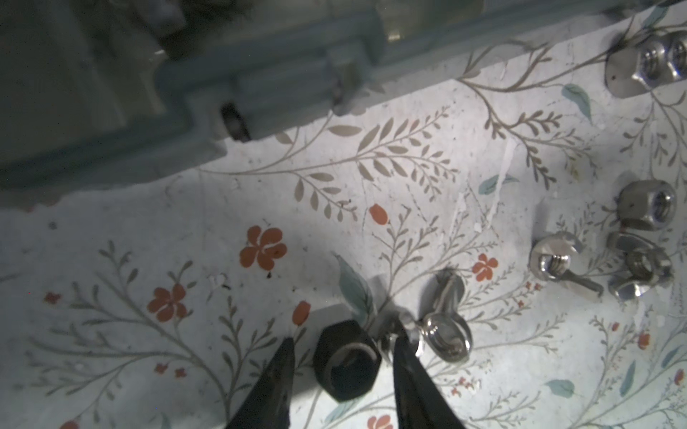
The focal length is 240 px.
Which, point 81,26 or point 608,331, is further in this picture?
point 608,331

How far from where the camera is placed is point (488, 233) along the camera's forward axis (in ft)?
0.387

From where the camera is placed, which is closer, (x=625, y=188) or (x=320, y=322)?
(x=320, y=322)

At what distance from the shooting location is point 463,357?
0.098 metres

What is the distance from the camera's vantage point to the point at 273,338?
96 mm

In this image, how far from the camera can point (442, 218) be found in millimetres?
111

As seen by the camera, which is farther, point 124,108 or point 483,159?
point 483,159

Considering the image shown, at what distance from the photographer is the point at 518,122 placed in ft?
0.382

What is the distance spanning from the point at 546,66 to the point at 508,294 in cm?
10.8

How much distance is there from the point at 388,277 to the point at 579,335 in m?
0.131

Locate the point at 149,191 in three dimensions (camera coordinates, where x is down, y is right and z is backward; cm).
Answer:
(-0.7, -6.5, -8.0)

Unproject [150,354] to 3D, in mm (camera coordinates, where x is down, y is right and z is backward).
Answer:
(46, -68, -85)

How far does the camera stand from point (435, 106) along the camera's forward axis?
0.343 ft

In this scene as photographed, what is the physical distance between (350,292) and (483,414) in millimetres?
103

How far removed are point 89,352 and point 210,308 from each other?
3.8cm

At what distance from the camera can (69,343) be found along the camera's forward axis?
79mm

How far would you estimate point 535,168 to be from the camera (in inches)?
4.80

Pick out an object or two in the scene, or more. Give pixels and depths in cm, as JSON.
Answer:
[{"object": "black hex nut", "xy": [347, 362], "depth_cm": 9.2}, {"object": "wing nut", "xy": [446, 334], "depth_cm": 10.3}]
